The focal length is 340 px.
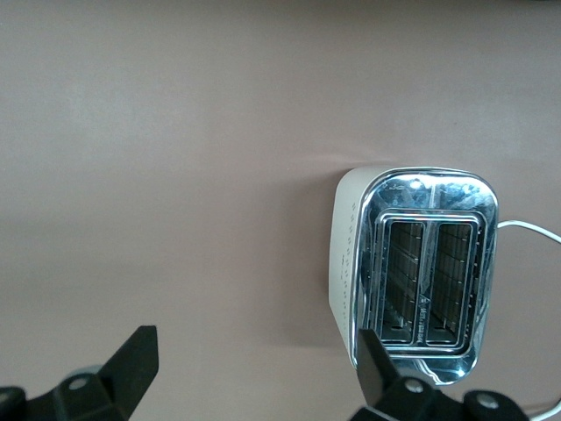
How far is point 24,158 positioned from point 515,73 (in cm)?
75.6

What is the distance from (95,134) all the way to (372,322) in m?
0.468

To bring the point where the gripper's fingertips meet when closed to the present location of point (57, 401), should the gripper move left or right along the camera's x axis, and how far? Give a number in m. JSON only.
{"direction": "left", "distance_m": 0.055}

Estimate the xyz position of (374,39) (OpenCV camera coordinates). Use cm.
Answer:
(13.6, -25.4, 49.7)

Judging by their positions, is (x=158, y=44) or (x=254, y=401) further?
(x=254, y=401)

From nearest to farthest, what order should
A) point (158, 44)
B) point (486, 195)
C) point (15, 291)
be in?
point (486, 195)
point (158, 44)
point (15, 291)

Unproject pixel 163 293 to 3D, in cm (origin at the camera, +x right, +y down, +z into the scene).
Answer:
(-19.2, 13.1, 54.5)

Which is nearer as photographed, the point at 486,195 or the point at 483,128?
the point at 486,195

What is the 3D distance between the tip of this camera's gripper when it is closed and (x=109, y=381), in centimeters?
7.0

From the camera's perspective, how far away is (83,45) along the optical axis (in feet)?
1.599

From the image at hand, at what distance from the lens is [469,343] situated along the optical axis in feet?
1.236

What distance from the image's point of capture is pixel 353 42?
49.7cm

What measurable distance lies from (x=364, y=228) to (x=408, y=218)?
1.84 inches

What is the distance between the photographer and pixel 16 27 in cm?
48.2

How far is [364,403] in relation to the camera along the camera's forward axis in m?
0.582

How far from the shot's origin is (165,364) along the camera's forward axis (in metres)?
0.562

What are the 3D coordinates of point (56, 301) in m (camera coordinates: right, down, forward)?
(-0.365, 0.144, 0.542)

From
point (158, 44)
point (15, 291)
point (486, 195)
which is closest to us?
point (486, 195)

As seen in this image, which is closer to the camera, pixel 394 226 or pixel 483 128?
pixel 394 226

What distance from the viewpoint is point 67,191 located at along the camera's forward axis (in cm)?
51.7

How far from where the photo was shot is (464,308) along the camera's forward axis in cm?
38.0

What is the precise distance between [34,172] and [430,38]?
0.630 metres

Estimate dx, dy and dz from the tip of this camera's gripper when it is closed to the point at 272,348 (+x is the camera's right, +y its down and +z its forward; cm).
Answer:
(-0.7, 16.8, 39.9)

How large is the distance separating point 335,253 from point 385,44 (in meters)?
0.316

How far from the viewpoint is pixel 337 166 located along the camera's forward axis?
20.55 inches

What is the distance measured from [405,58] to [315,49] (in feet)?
0.445

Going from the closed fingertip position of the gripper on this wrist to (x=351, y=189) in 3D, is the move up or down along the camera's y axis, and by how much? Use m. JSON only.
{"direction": "up", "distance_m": 0.087}
